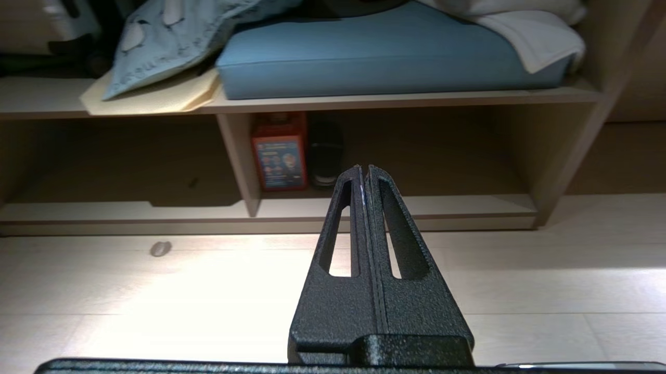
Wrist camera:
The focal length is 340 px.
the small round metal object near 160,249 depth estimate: 98.7 centimeters
